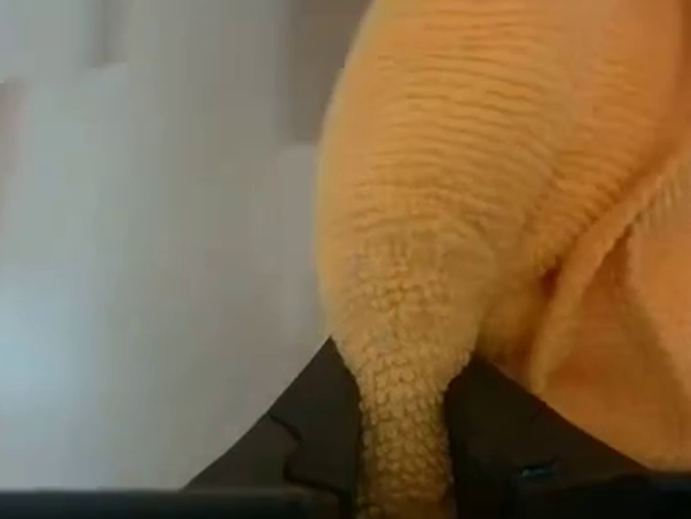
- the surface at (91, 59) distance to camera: 133 mm
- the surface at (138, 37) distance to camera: 132 mm
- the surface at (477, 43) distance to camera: 91 mm
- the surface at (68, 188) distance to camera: 129 mm
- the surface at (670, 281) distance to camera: 94 mm
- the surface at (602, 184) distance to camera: 96 mm
